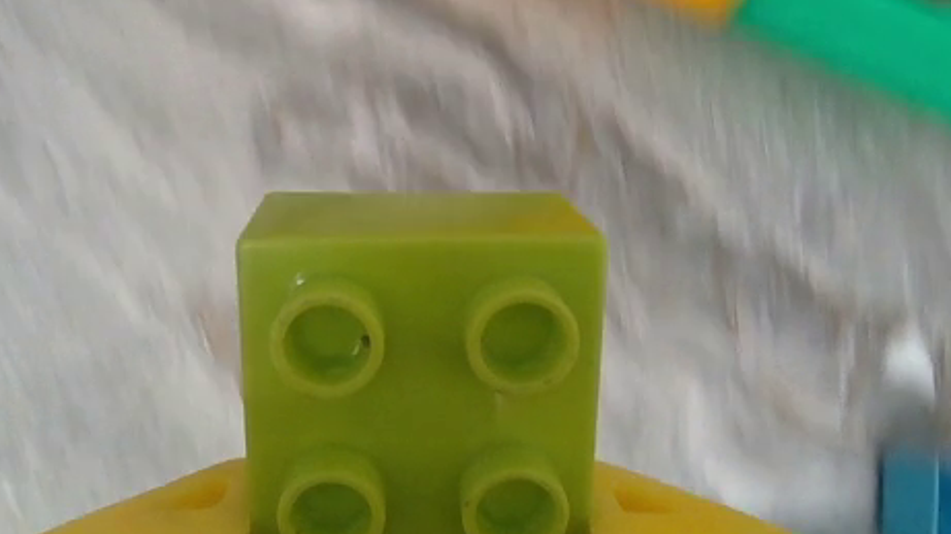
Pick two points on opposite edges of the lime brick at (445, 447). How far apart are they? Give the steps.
Real span ≈ 2.9 cm
Opposite edges: (248, 447), (593, 447)
Span in the image = 593 - 248 = 345 px
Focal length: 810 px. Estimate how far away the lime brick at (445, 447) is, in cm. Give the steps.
Depth = focal length × real span / span in the image = 810 × 2.9 / 345 = 6.8 cm
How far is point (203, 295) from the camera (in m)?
0.217
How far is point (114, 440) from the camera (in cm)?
20.6
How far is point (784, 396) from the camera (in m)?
0.253
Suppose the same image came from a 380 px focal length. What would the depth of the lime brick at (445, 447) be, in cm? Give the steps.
Depth = focal length × real span / span in the image = 380 × 2.9 / 345 = 3.2 cm
